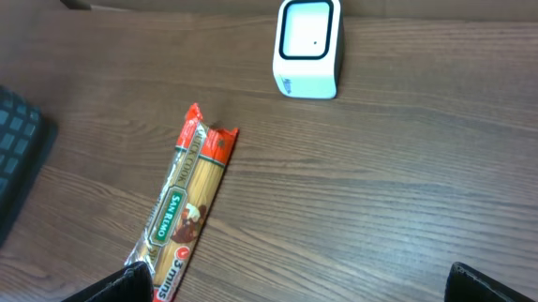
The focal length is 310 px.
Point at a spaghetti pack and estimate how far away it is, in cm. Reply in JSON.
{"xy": [165, 245], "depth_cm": 40.0}
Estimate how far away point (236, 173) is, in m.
0.456
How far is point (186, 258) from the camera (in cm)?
42.0
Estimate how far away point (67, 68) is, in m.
0.674
